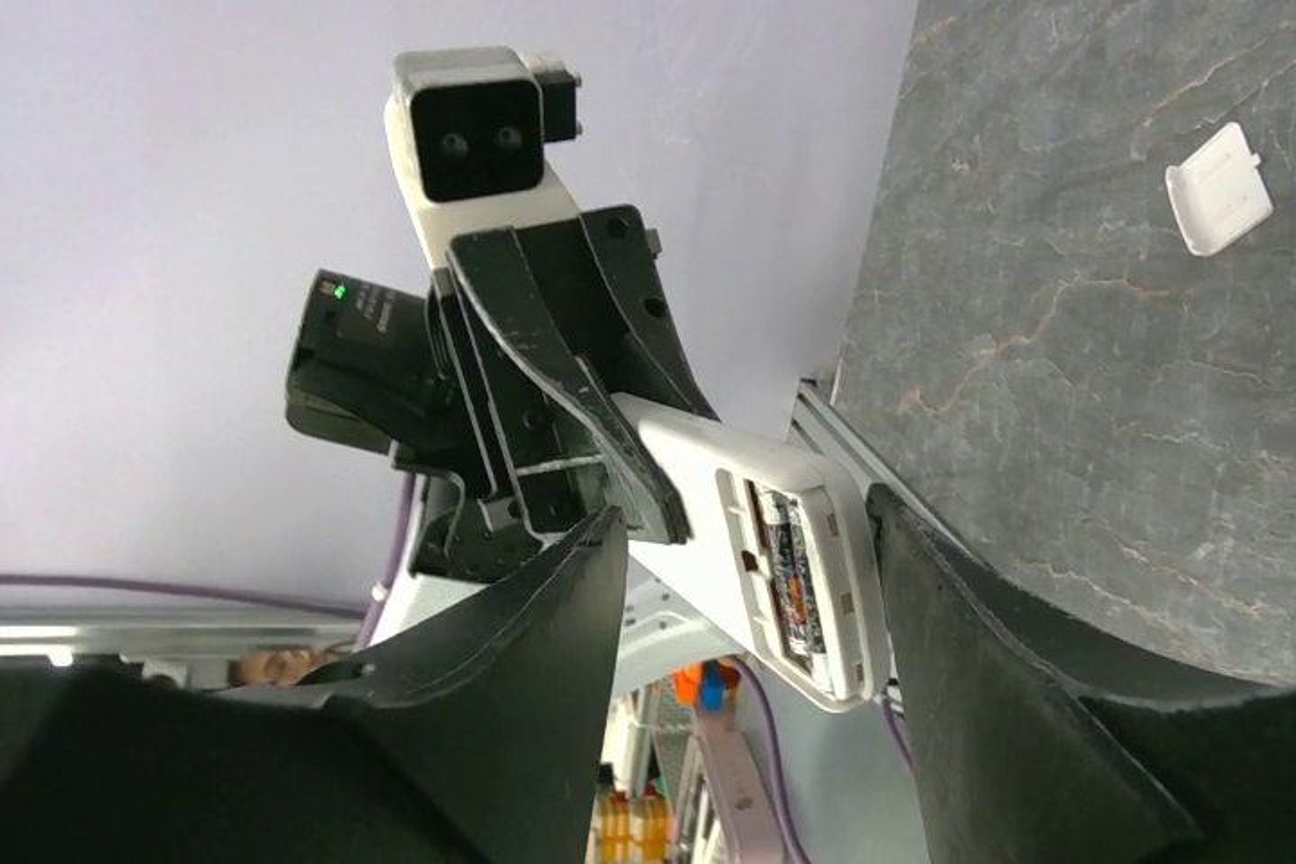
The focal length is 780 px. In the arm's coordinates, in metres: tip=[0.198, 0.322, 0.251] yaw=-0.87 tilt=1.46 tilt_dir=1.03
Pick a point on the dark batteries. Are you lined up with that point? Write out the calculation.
Dark batteries: pixel (794, 580)
Spot straight below the gripper: (785, 525)
Offset right in the picture ≈ -0.009 m
Offset up in the picture ≈ -0.009 m
Picture right, in the arm's axes = (cos(yaw), sin(yaw)) = (cos(-0.87), sin(-0.87)) = (0.645, -0.764)
Picture up, in the arm's axes = (-sin(yaw), cos(yaw)) = (0.764, 0.645)
Move = offset right × picture right + offset up × picture up = -0.009 × (0.645, -0.764) + (-0.009) × (0.764, 0.645) = (-0.013, 0.001) m
Target = tip + move = (0.198, 0.322) + (-0.013, 0.001) = (0.185, 0.323) m
Distance to move = √((-0.013)² + 0.001²) = 0.013 m
Lined up (within 0.02 m)? 0.013 < 0.02, so yes
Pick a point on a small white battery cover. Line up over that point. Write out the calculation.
Small white battery cover: pixel (1219, 186)
Spot straight below the gripper: (785, 525)
Offset right in the picture ≈ -0.061 m (measured in the arm's xy plane; from this camera angle, the point appears right of the landing spot)
Offset up in the picture ≈ 0.177 m
Picture right, in the arm's axes = (cos(yaw), sin(yaw)) = (cos(-0.87), sin(-0.87)) = (0.645, -0.764)
Picture up, in the arm's axes = (-sin(yaw), cos(yaw)) = (0.764, 0.645)
Move = offset right × picture right + offset up × picture up = -0.061 × (0.645, -0.764) + 0.177 × (0.764, 0.645) = (0.096, 0.161) m
Target = tip + move = (0.198, 0.322) + (0.096, 0.161) = (0.294, 0.483) m
Distance to move = √(0.096² + 0.161²) = 0.187 m
Lined up before moving (within 0.02 m)? 0.187 ≥ 0.02, so no
